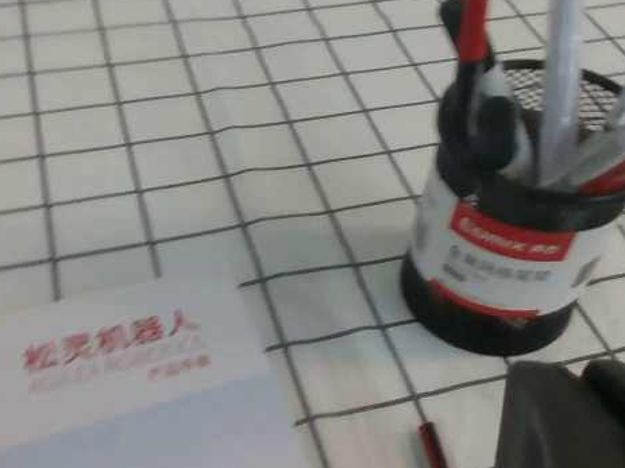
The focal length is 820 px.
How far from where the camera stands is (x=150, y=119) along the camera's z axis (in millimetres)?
486

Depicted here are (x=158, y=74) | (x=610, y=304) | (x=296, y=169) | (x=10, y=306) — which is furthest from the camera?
(x=158, y=74)

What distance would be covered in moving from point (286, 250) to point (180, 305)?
0.102 meters

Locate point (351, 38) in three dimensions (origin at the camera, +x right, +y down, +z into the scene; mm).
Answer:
(26, -133, 563)

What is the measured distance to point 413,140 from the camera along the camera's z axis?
0.487 m

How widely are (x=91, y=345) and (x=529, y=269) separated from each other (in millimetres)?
176

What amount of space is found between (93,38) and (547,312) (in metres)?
0.348

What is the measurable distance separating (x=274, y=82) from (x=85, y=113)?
0.394 feet

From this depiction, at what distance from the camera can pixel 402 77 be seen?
534mm

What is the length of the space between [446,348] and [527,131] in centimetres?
10.3

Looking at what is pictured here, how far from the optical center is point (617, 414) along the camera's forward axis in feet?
0.332

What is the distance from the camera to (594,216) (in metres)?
0.318

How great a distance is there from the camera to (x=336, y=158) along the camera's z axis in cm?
47.2

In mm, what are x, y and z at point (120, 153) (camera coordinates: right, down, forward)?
(-110, -46, 463)

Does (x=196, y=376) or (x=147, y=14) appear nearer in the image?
(x=196, y=376)

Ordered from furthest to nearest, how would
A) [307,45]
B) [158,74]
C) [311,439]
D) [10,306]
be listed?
[307,45] → [158,74] → [10,306] → [311,439]

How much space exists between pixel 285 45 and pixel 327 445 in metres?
0.306

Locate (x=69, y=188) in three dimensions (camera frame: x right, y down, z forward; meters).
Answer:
(-0.132, -0.025, 0.438)

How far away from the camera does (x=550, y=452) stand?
93 millimetres

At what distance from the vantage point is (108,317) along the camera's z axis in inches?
12.46

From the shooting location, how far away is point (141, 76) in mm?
517

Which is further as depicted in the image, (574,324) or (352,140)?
(352,140)

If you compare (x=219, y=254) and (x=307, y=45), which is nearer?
(x=219, y=254)
